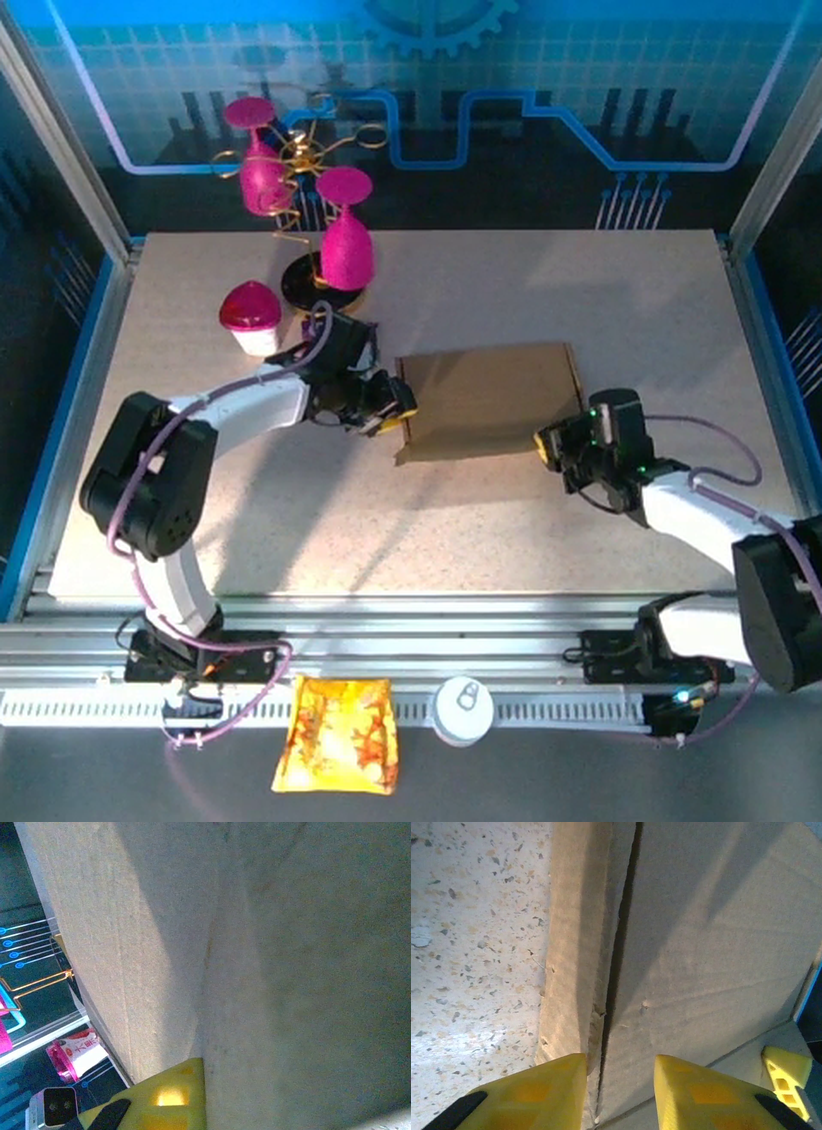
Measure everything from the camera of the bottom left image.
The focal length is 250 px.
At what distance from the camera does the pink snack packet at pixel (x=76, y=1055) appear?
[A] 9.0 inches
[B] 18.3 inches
B

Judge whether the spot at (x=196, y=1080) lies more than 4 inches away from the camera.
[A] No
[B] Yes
A

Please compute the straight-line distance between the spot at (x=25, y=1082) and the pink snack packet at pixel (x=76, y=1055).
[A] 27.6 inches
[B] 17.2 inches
B

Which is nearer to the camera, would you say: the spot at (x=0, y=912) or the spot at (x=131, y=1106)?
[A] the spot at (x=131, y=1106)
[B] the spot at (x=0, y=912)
A

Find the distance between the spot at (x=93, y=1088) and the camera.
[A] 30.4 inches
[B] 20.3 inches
A

